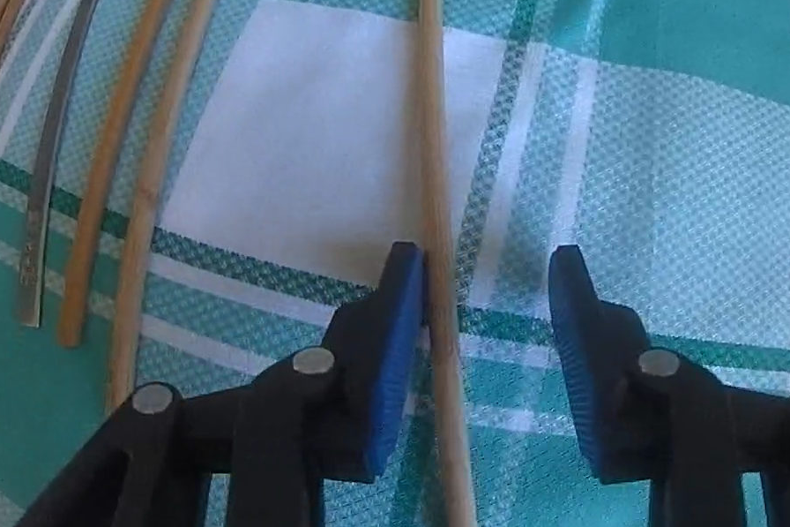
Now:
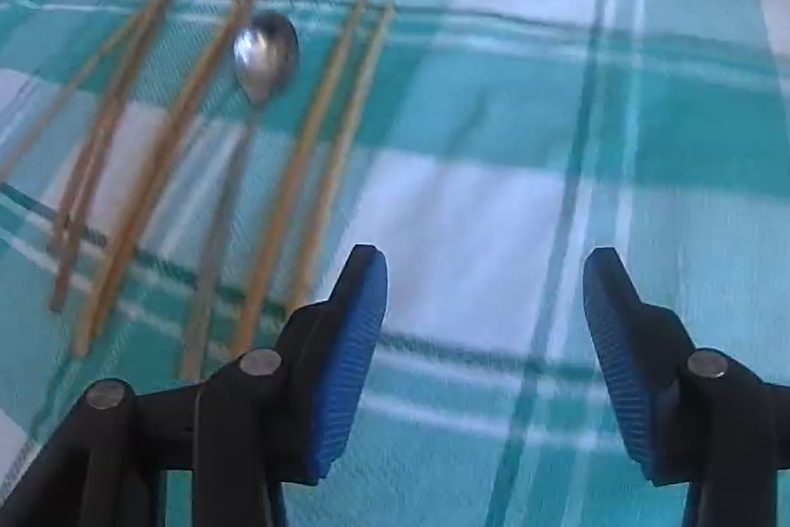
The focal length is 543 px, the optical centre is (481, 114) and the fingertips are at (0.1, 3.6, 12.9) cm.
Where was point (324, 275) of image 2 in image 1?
[177, 172]
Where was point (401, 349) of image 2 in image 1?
[272, 280]
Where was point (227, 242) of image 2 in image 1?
[63, 125]
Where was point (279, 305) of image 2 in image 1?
[120, 214]
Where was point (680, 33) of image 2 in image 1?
out of view
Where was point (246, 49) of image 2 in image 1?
out of view
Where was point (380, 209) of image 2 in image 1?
[252, 77]
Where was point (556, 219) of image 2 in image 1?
[492, 102]
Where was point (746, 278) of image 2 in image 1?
[735, 202]
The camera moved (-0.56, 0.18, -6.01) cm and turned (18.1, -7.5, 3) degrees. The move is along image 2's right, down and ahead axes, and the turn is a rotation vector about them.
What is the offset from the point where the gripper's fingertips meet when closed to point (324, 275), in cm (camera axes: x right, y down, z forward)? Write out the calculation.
Match in image 1: (177, 172)
Lens distortion: large, but it mostly cancels out here
With the camera's turn undone = (177, 172) rotated by (-18.1, 7.5, -3) degrees = (250, 363)
Disparity in y = 363 - 275 = 88 px
Pixels from centre = 363 - 114 = 249 px
Depth = (focal length × move down - pixels from centre × move ahead) / disparity = (543 × 0.18 - 249 × (-6.01)) / 88 = (97.74 - (-1496.49)) / 88 = 1594.23 / 88 = 18.1 cm
Right of the camera ≈ -5.6 cm
Down from the camera ≈ 5.7 cm
Offset = (right, down, depth) - fingertips = (-5.6, 5.7, 18.1) - (0.1, 3.6, 12.9) = (-5.7, 2.1, 5.2) cm
Between the fingers? no
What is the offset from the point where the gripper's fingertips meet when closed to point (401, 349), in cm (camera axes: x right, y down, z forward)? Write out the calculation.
Match in image 1: (272, 280)
Lens distortion: large, but it mostly cancels out here
With the camera's turn undone = (272, 280) rotated by (-18.1, 7.5, -3) degrees = (338, 494)
Disparity in y = 494 - 349 = 145 px
Pixels from centre = 494 - 114 = 380 px
Depth = (focal length × move down - pixels from centre × move ahead) / disparity = (543 × 0.18 - 380 × (-6.01)) / 145 = (97.74 - (-2283.8)) / 145 = 2381.54 / 145 = 16.4 cm
Right of the camera ≈ -2.6 cm
Down from the camera ≈ 7.6 cm
Offset = (right, down, depth) - fingertips = (-2.6, 7.6, 16.4) - (0.1, 3.6, 12.9) = (-2.7, 4.0, 3.5) cm
Between the fingers? no
